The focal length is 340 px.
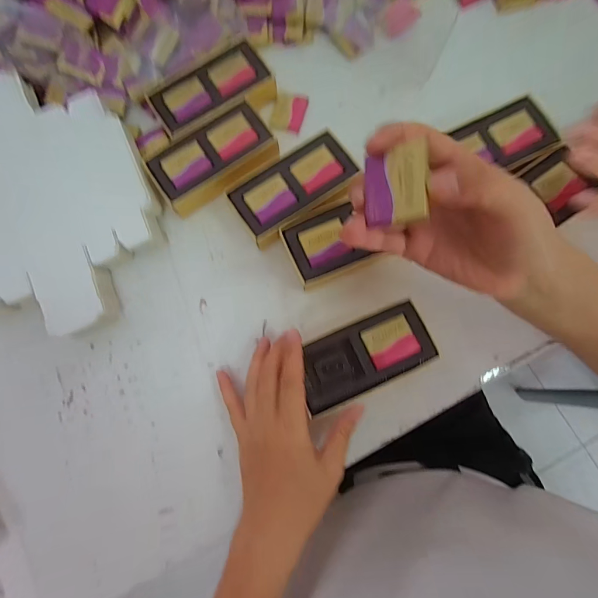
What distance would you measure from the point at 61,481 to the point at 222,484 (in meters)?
0.138

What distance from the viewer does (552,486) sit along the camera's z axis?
3.093ft

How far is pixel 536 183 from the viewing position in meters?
0.294

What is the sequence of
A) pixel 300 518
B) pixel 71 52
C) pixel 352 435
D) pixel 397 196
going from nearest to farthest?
pixel 397 196 → pixel 300 518 → pixel 352 435 → pixel 71 52

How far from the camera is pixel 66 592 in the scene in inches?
10.97

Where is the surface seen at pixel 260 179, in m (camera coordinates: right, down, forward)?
(-0.035, -0.107, 0.306)

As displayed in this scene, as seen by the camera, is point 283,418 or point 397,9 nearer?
point 283,418

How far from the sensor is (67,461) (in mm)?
296

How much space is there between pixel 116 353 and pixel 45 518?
143 millimetres

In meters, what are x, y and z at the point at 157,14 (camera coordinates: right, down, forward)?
(-0.144, -0.290, 0.346)

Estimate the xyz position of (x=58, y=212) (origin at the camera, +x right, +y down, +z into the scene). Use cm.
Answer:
(-22.5, -8.1, 32.0)

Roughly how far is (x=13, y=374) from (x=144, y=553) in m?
0.193

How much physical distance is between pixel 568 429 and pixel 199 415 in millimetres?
1088

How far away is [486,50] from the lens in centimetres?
34.6

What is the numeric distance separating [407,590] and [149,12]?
1.781 ft

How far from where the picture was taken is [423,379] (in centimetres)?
29.7

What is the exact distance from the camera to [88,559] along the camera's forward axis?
11.14 inches

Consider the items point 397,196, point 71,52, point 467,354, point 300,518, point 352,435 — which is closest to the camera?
point 397,196

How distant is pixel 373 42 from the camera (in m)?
0.354

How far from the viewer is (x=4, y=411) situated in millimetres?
308

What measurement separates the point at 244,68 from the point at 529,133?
27.1 centimetres

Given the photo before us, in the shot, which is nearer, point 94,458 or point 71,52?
point 94,458

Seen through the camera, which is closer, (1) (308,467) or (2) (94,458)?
(1) (308,467)
